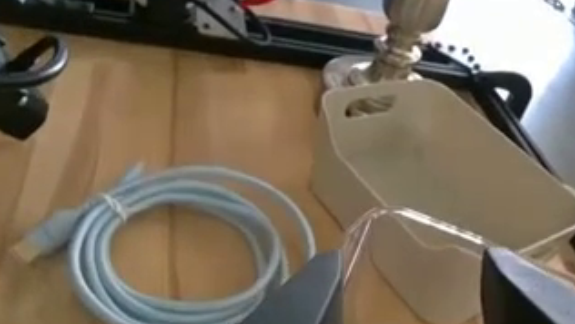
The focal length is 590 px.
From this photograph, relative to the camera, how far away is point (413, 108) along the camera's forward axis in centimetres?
51.5

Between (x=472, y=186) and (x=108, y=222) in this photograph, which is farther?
(x=472, y=186)

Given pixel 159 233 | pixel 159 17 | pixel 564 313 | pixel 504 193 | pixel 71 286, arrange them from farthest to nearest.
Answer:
pixel 159 17
pixel 504 193
pixel 159 233
pixel 71 286
pixel 564 313

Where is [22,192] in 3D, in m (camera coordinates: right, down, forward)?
(-0.177, 0.021, 0.430)

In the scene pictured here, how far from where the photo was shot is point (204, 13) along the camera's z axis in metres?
0.64

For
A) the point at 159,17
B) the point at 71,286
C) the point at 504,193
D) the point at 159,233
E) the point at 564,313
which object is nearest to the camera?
the point at 564,313

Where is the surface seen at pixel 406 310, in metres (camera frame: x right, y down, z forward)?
(0.085, 0.105, 0.411)

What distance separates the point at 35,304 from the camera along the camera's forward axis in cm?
36.1

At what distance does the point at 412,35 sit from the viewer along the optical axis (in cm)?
53.2

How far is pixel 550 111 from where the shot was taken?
2755 millimetres

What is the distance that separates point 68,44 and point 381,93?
0.988ft

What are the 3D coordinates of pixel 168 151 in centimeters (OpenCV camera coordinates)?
(-9.4, -0.8, 49.7)

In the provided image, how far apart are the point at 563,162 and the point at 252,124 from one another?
7.250ft

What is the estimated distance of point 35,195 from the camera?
16.90 inches

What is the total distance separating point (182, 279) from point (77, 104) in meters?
0.20

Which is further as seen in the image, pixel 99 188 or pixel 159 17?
pixel 159 17

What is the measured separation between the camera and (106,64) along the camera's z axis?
1.891 ft

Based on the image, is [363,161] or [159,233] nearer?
[159,233]

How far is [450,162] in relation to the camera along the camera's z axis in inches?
20.31

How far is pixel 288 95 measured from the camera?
0.60 m

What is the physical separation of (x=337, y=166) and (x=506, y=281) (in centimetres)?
35.6

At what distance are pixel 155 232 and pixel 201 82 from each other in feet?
0.68

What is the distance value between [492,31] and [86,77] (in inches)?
127.88
